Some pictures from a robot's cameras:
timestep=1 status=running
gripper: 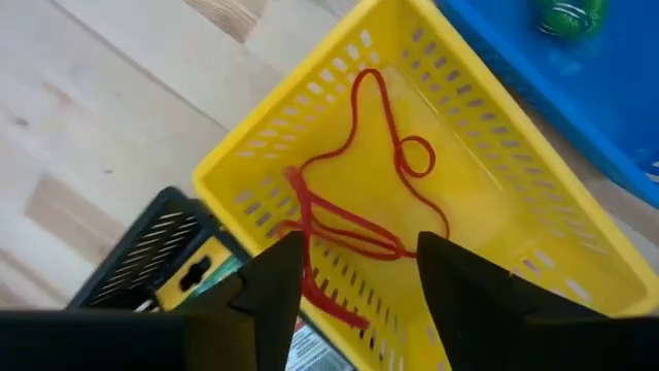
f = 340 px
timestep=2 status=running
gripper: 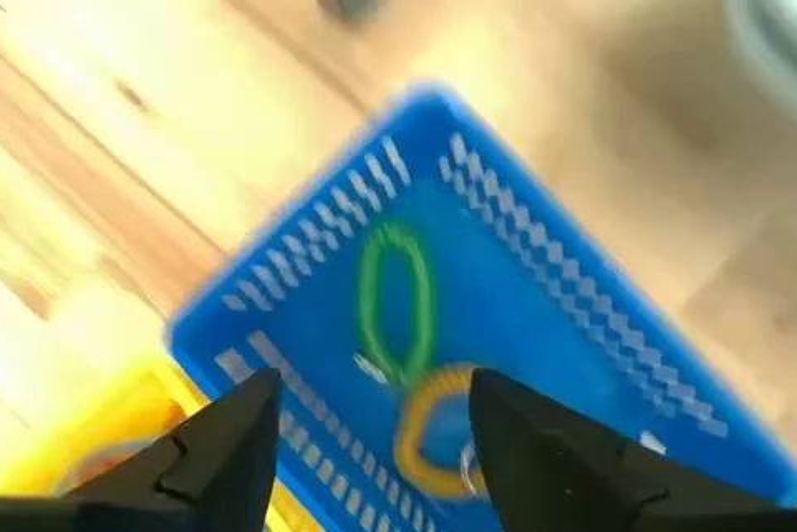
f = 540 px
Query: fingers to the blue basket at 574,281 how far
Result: Around 89 mm, I'd say.
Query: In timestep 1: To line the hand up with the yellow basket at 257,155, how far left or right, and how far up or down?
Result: Adjust 45 mm left and 14 mm up.
